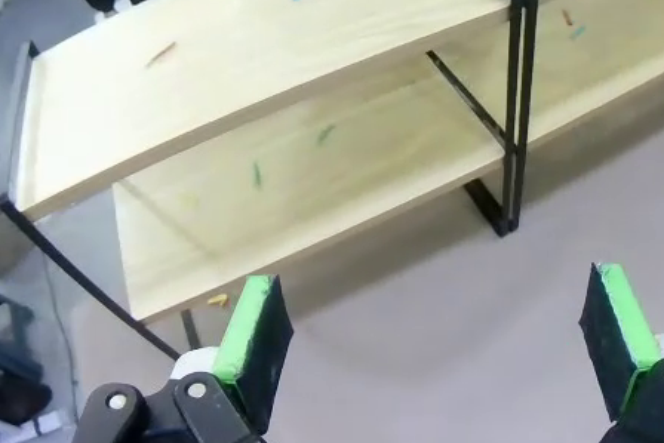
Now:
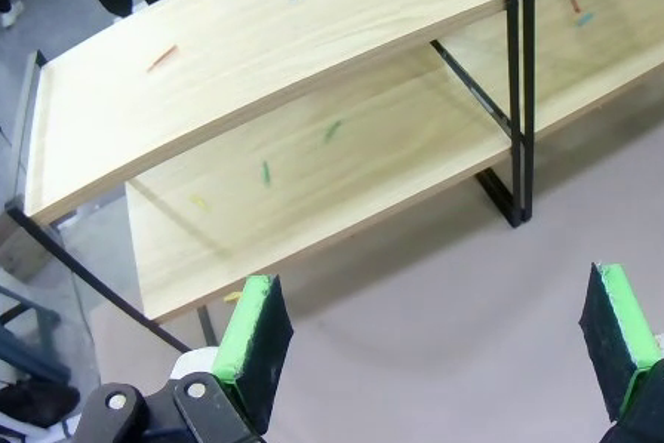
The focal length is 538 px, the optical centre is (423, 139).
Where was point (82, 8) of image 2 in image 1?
[64, 1]
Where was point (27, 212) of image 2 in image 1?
[19, 206]
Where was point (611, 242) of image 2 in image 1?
[600, 247]
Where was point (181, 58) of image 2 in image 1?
[180, 55]
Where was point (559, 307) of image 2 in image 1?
[546, 316]
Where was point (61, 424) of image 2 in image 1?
[33, 422]
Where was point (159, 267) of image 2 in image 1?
[147, 267]
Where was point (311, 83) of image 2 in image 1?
[316, 86]
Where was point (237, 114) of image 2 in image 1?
[240, 114]
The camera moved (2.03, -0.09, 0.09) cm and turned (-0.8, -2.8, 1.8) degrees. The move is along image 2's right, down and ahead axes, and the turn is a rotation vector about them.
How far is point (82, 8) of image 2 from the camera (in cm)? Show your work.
Same point in image 1: (64, 1)
Lens distortion: too large to triangulate
Estimated depth ~ 264.6 cm
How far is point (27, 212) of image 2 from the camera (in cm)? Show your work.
Same point in image 1: (19, 206)
Lens distortion: too large to triangulate
Estimated depth ~ 32.4 cm
